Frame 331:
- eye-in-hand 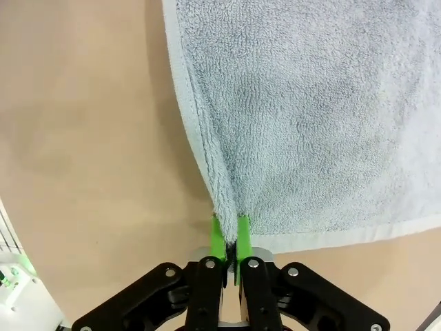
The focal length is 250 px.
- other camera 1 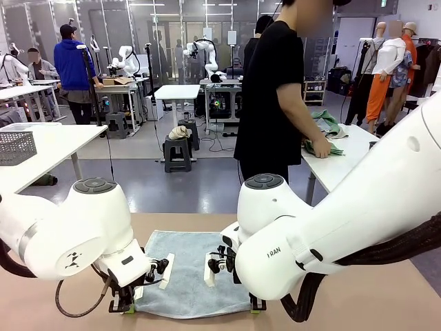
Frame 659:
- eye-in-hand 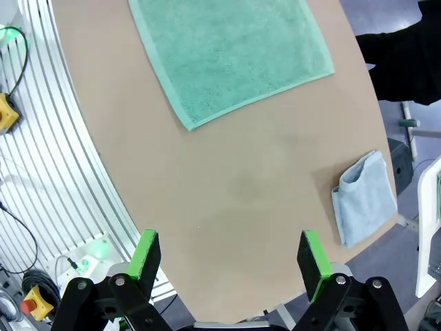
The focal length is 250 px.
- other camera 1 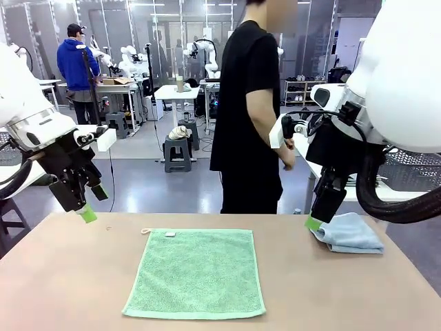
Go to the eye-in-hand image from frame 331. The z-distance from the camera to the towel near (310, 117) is 123 millimetres.
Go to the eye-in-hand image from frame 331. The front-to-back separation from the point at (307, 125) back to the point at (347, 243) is 35 millimetres.
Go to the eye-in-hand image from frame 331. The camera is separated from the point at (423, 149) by 129 millimetres.
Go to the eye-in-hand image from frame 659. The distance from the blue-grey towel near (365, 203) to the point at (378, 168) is 92 millimetres.
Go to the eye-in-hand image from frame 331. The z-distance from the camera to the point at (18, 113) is 117 millimetres.
